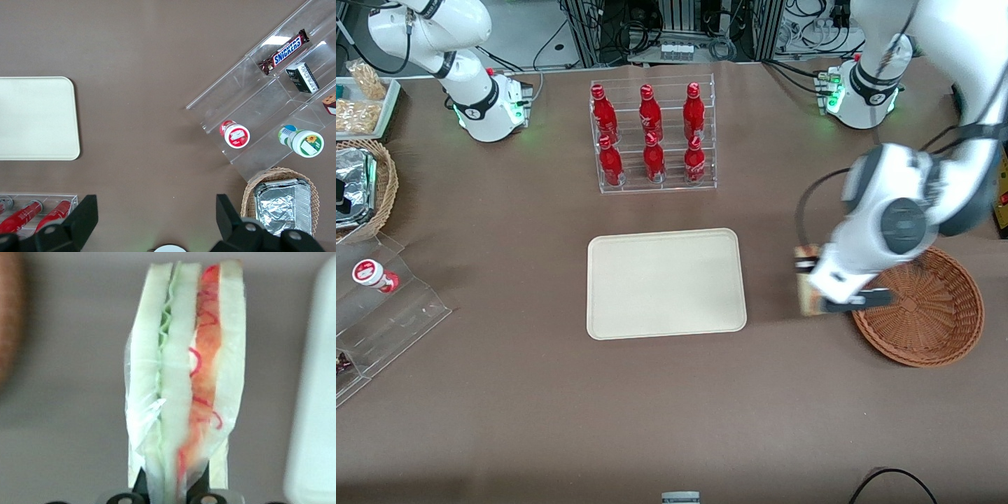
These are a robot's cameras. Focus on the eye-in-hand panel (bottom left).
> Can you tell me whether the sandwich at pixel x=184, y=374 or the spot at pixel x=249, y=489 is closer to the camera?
sandwich at pixel x=184, y=374
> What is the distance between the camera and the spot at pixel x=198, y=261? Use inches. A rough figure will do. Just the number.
12
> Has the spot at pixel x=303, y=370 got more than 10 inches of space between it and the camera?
yes
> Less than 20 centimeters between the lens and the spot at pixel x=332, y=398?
no
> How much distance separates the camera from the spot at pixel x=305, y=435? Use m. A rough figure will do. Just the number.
0.36
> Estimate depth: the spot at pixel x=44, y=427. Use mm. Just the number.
385
